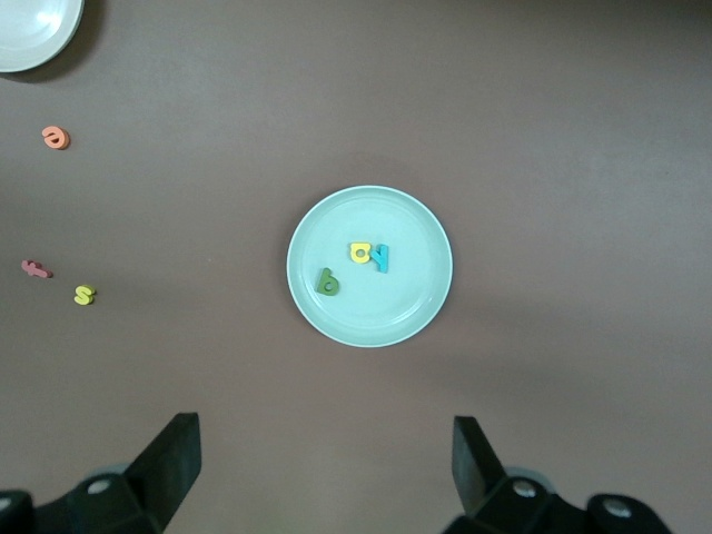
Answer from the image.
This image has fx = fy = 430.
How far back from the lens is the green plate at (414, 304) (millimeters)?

541 mm.

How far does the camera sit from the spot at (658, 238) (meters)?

0.527 m.

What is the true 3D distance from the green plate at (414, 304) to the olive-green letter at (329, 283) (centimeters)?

10.9 cm.

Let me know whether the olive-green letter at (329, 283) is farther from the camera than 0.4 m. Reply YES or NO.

YES.

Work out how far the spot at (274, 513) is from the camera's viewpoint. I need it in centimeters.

61.4 cm.

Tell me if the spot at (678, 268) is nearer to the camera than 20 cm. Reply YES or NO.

NO.

